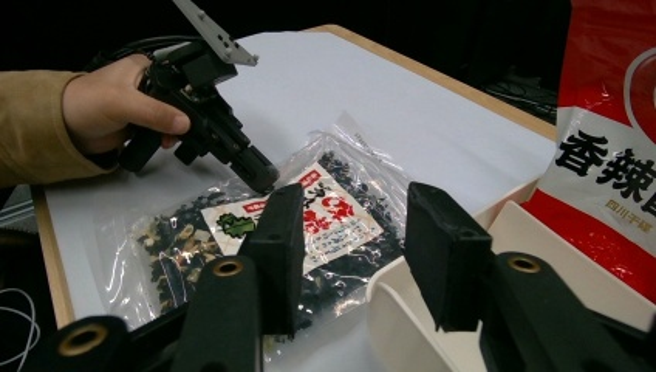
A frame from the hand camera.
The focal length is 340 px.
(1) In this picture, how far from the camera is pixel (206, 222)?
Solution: That's 274 millimetres.
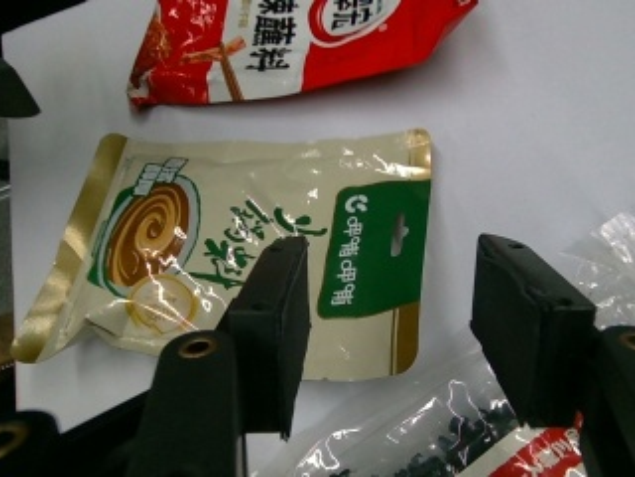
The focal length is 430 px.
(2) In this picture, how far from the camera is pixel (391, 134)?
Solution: That's 226 millimetres.
